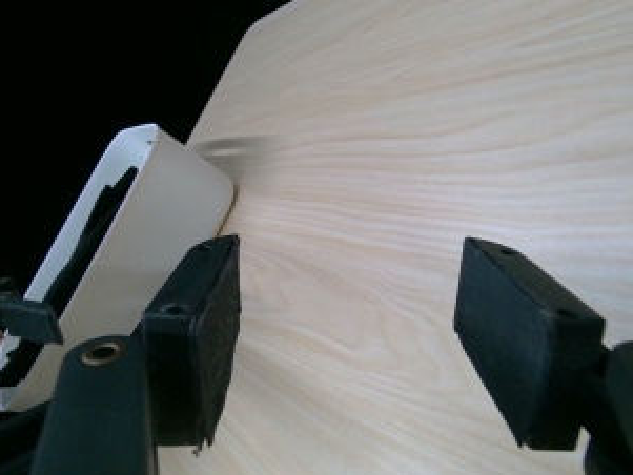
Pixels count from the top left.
Under 20 cm from the camera, the bin at pixel (152, 221)?
(A) No
(B) Yes
Answer: A
Give me the depth of the spot at (135, 240).
(A) 24.2 cm
(B) 37.8 cm
Answer: B
the depth at the spot at (531, 293)?
(A) 7.6 cm
(B) 31.3 cm
(C) 15.4 cm
Answer: A
At what distance from the camera does the spot at (226, 99) appear?
(A) 90.1 cm
(B) 60.5 cm
(C) 134.1 cm
(D) 199.7 cm
Answer: B
For the spot at (211, 59) and the spot at (261, 288), which is farther from the camera?
(A) the spot at (261, 288)
(B) the spot at (211, 59)
Answer: B
farther from camera: the spot at (244, 301) than the spot at (499, 118)?
(A) No
(B) Yes
Answer: B
how far is the bin at pixel (152, 221) from the spot at (499, 118) in real life
(A) 7.7 cm
(B) 28.0 cm
(C) 14.7 cm
Answer: B
Give the 3D distance separating the spot at (211, 59) and the spot at (261, 288).
(A) 208.2 cm
(B) 62.6 cm
(C) 93.4 cm
(D) 139.5 cm
Answer: C
